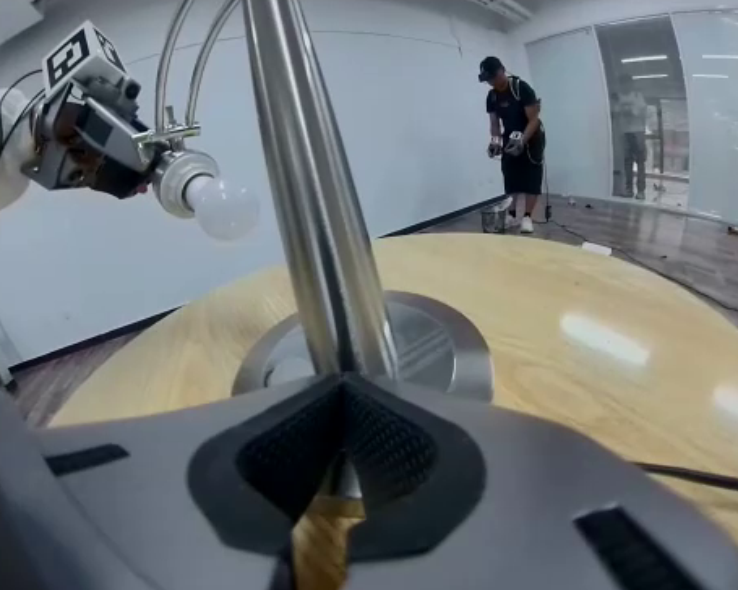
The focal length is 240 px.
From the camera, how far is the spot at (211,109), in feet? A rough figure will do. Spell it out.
Four feet.

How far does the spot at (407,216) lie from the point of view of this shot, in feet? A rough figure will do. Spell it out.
Nine feet.

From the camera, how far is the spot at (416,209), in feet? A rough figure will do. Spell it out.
Nine feet.

